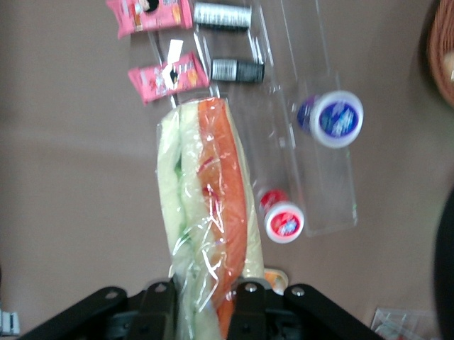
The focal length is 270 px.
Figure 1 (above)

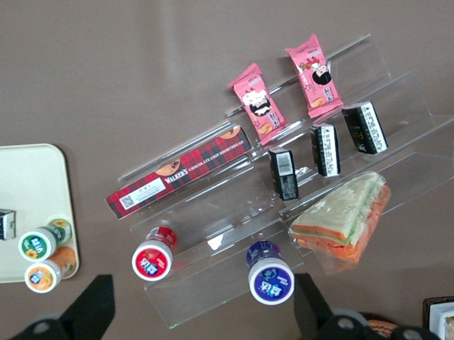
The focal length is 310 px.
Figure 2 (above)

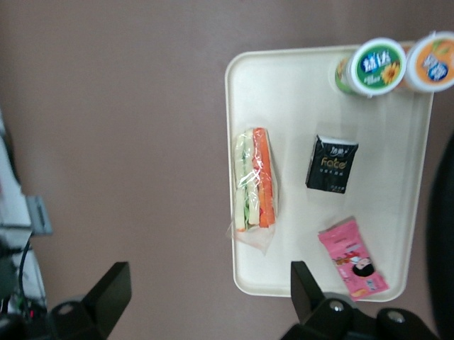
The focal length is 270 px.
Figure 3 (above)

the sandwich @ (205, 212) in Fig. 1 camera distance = 0.150 meters
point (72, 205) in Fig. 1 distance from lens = 0.561 meters
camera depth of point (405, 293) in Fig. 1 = 0.639 meters
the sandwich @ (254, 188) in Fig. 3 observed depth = 0.374 meters
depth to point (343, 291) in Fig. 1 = 0.633 meters
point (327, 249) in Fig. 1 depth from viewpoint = 0.602 meters
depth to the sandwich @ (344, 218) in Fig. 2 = 0.357 meters
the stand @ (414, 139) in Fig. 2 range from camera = 0.568 meters
